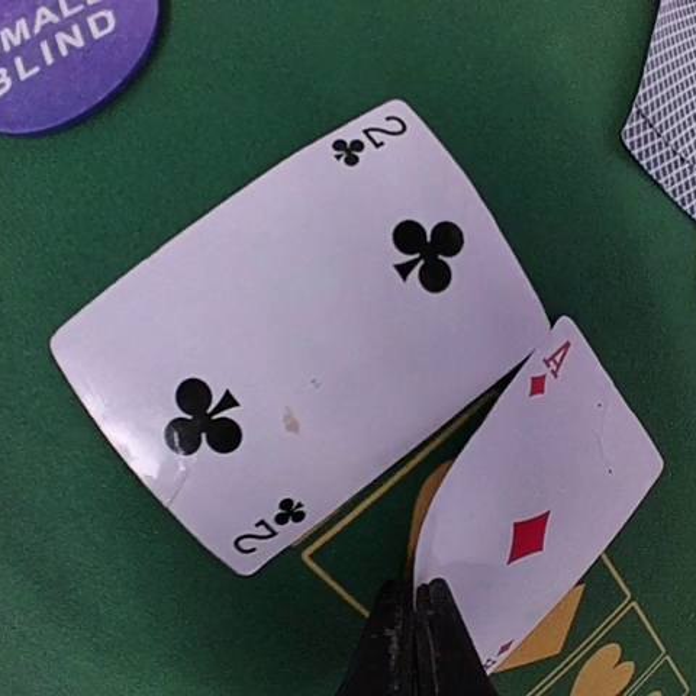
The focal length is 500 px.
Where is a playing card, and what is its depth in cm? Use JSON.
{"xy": [271, 358], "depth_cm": 8.8}
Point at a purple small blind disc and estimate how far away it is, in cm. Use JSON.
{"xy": [39, 64], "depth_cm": 6.5}
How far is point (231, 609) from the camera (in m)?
0.089
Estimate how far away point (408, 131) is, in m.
0.094
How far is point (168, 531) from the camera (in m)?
0.084
